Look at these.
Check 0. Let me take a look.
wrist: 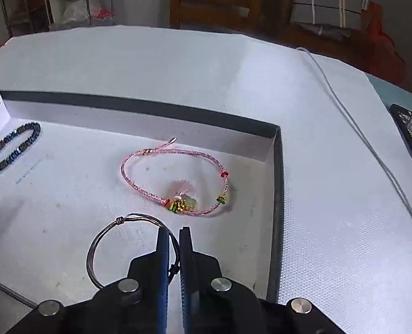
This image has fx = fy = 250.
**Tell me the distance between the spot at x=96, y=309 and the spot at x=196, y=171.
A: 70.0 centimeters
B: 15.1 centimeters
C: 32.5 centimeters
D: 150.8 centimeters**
B: 15.1 centimeters

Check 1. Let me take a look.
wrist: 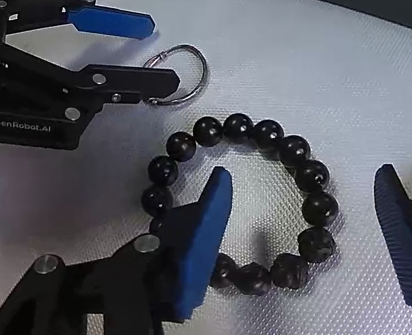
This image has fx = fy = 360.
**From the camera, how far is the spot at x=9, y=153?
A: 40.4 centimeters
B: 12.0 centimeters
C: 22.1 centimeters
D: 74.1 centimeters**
C: 22.1 centimeters

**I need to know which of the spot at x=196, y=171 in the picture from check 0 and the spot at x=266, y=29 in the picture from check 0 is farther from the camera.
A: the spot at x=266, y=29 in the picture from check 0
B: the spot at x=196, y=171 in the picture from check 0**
A: the spot at x=266, y=29 in the picture from check 0

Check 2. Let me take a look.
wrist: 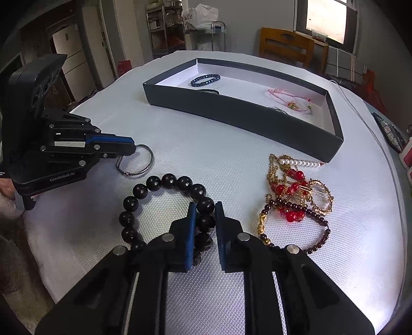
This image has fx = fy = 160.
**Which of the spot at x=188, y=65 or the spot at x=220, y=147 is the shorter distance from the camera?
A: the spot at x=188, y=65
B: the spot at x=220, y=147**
B: the spot at x=220, y=147

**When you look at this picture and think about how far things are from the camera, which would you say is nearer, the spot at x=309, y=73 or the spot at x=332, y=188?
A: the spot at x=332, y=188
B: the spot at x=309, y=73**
A: the spot at x=332, y=188

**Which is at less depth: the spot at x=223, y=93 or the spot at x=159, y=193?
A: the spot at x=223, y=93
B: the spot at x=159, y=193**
B: the spot at x=159, y=193

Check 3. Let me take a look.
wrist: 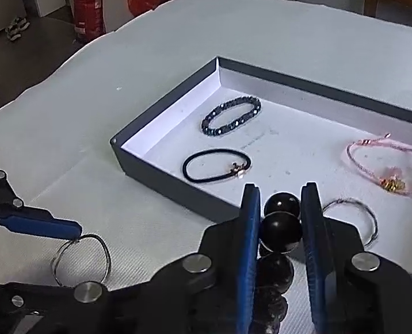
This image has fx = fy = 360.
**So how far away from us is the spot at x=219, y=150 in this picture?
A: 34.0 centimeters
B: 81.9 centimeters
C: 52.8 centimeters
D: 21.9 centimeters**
A: 34.0 centimeters

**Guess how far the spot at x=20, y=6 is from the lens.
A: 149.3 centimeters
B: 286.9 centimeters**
B: 286.9 centimeters

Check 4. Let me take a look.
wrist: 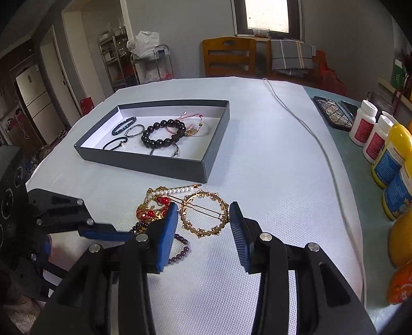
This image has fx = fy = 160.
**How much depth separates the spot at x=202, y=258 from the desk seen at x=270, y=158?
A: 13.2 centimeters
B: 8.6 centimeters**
B: 8.6 centimeters

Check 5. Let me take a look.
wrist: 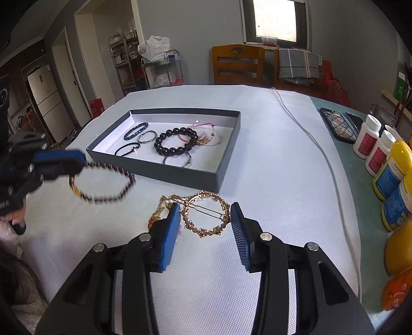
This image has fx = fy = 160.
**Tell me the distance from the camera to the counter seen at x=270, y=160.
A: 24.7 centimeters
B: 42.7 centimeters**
A: 24.7 centimeters

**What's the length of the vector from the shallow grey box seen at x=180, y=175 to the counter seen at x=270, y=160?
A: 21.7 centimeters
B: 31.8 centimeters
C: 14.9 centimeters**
C: 14.9 centimeters

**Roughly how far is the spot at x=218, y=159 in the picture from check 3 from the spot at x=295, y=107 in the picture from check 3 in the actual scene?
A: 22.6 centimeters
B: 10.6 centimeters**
B: 10.6 centimeters

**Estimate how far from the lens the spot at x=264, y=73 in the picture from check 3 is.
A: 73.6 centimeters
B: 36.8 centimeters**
B: 36.8 centimeters

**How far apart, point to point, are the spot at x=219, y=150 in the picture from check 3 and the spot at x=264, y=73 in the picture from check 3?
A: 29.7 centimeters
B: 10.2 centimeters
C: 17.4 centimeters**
B: 10.2 centimeters

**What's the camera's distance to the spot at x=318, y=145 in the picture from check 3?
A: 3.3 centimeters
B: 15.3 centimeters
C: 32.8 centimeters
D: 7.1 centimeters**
C: 32.8 centimeters

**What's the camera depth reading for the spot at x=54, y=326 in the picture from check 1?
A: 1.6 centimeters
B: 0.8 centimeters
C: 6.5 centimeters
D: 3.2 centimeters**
C: 6.5 centimeters

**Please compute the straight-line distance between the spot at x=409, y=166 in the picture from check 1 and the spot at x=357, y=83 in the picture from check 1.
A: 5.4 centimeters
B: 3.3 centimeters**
A: 5.4 centimeters

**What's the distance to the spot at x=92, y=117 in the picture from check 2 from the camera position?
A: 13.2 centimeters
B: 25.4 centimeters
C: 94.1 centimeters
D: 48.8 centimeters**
B: 25.4 centimeters

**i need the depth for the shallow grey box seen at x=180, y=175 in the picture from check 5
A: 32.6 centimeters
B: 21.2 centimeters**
B: 21.2 centimeters

